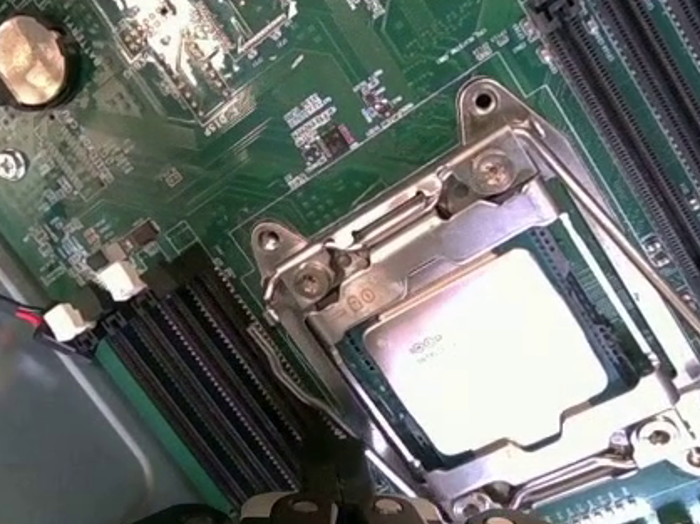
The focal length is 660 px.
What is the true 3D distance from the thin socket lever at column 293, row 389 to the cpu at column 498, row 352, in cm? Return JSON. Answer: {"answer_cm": 5.2}
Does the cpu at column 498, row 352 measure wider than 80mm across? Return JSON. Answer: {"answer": false}
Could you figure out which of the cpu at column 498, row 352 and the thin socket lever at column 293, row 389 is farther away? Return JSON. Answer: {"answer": "thin socket lever"}
